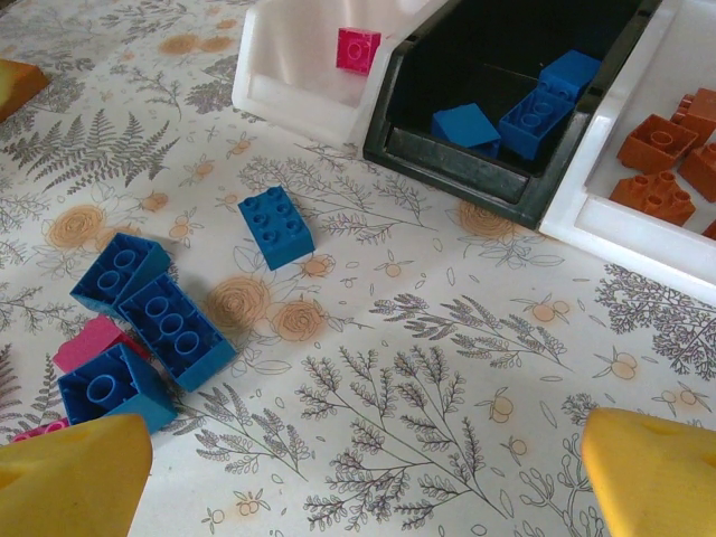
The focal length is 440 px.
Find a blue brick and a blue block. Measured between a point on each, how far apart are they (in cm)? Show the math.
Blue brick: at (130, 262), depth ≈ 27.3 cm
Blue block: at (190, 347), depth ≈ 23.7 cm
Gap in the image plane ≈ 7.0 cm
Depth gap = 27.3 − 23.7 = 3.6 cm
Total distance = √(gap in the image plane² + depth gap²) = √(7.0² + 3.6²) = 7.9 cm
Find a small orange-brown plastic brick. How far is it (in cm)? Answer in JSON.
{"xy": [657, 142], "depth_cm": 27.8}
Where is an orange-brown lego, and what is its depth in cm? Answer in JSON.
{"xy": [655, 195], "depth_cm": 25.3}
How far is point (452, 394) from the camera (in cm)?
22.5
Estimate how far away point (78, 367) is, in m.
0.202
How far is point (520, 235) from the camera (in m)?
0.277
